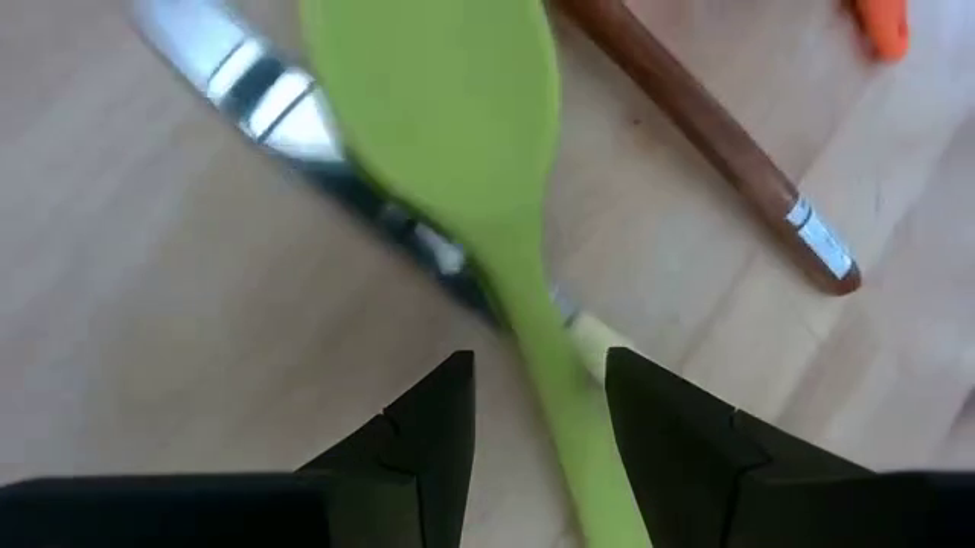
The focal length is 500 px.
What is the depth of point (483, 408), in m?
0.11
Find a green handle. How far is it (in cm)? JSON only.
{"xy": [543, 379], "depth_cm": 11.2}
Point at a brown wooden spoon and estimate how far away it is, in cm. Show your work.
Position in the image: (716, 137)
Edge pixels: (700, 150), (733, 119)
Span in the image = √((733 − 700)² + (150 − 119)²) = 45 px
Physical span ≈ 1.1 cm
Distance from the camera = focal length × physical span ÷ span in the image = 500 × 1.1 ÷ 45 = 12.2 cm
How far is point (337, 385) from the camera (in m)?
0.10
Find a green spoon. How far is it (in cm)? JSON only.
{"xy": [456, 92], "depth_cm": 9.1}
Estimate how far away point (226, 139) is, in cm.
8.5
